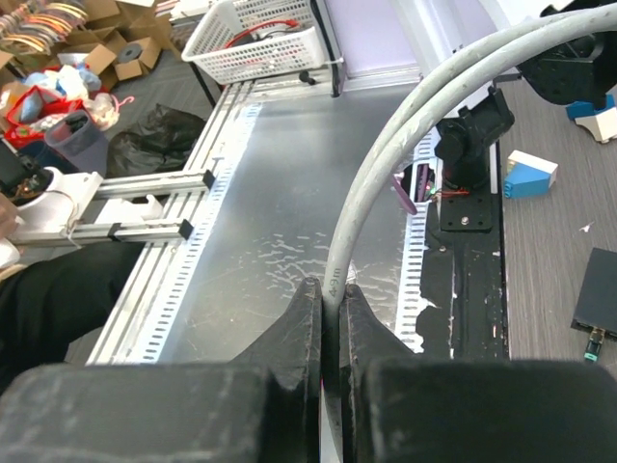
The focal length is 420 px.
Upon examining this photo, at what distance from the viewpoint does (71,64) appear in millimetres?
3091

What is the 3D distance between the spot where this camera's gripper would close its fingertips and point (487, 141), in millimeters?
431

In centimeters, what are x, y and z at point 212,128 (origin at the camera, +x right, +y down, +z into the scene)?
(-20.3, -22.1, 91.7)

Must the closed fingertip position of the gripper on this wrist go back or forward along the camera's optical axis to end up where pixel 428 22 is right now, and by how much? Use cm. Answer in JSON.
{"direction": "forward", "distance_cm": 28.5}

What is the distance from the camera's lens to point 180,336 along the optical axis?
623 millimetres

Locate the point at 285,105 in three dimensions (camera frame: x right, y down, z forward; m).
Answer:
(-0.045, -0.262, 0.876)

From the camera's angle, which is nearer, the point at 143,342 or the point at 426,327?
the point at 426,327

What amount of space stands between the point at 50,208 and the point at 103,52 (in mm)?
2781

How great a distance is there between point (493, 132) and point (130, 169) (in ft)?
6.51

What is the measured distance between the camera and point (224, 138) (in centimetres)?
88.2

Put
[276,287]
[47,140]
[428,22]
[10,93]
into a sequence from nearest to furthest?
[428,22], [276,287], [47,140], [10,93]

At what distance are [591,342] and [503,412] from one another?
1.602 feet

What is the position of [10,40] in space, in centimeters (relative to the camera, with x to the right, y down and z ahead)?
(-201.9, -129.5, 299.9)

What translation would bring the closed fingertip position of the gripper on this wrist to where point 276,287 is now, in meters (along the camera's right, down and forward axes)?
(-0.055, 0.062, 0.463)

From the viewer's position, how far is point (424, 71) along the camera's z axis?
0.48 meters

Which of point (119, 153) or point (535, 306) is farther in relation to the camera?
point (119, 153)

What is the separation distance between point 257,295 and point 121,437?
0.59 metres

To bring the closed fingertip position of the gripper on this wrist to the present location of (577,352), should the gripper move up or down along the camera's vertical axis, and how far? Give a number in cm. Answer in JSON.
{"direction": "down", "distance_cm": 11.2}

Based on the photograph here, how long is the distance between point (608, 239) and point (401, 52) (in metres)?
0.50

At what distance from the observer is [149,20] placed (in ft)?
10.41

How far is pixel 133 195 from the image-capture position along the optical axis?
85.6 cm

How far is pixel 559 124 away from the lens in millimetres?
609

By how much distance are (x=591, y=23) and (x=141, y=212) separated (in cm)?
81.0

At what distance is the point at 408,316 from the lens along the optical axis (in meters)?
0.52

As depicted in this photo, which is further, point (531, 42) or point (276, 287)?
point (276, 287)

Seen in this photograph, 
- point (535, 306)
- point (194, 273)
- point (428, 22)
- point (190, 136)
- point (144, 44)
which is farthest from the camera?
point (144, 44)

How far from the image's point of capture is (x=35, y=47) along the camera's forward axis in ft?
9.96
